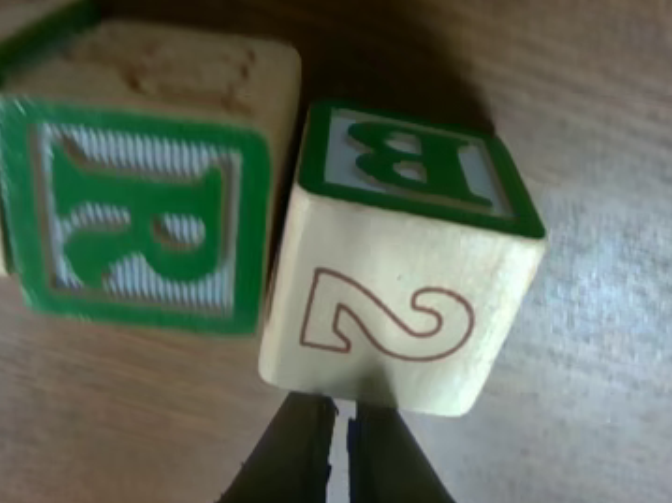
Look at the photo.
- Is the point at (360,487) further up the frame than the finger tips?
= no
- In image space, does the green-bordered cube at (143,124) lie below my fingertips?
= no
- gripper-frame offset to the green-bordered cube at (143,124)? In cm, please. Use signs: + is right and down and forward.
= [-1.9, -5.1, -1.3]
